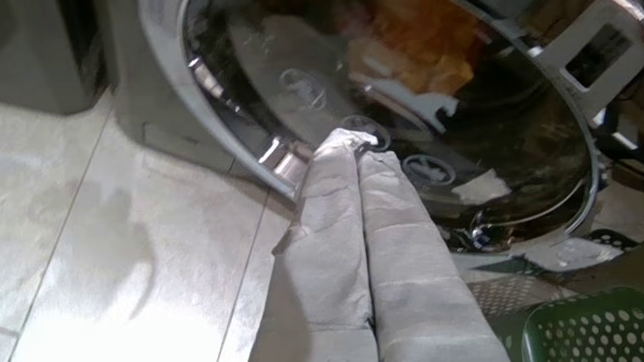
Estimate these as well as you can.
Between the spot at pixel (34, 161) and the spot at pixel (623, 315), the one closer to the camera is the spot at pixel (623, 315).
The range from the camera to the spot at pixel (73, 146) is 118.6 centimetres.
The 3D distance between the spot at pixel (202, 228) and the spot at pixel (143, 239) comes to 12.2 centimetres.
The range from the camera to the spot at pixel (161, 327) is 112.0 centimetres.
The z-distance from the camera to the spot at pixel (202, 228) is 119.2 centimetres.
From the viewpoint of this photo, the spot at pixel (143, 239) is 115.9 centimetres away.
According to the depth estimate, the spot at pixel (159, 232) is 117.0 centimetres from the camera.
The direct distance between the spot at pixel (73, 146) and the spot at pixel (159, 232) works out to 25.8 centimetres.
